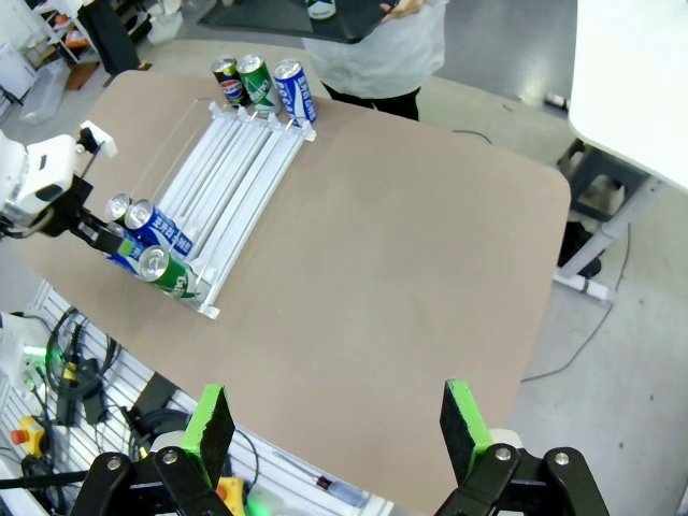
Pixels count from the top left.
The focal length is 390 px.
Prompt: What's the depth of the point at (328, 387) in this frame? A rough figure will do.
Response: 2 ft

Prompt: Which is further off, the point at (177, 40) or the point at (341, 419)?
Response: the point at (177, 40)

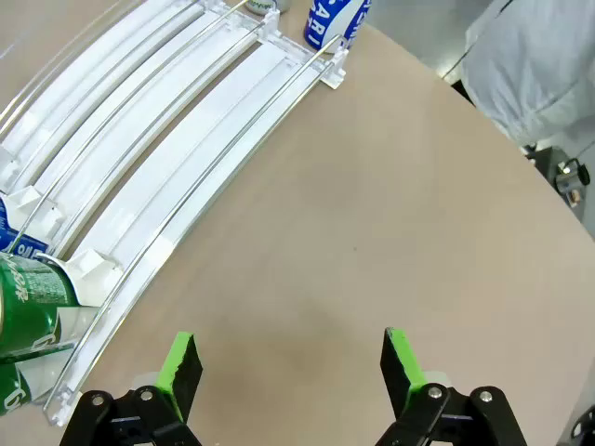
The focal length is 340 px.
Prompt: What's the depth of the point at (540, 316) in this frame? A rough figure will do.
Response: 1 ft

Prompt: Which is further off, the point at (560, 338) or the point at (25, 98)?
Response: the point at (560, 338)

